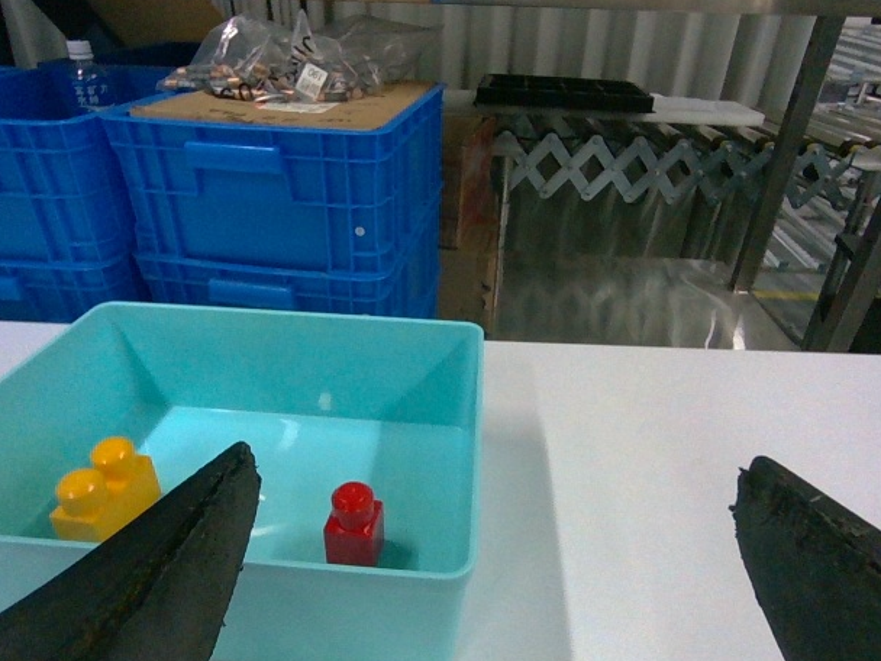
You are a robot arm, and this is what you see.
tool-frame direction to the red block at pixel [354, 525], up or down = down
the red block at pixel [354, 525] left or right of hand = left
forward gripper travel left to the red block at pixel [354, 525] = 17 centimeters
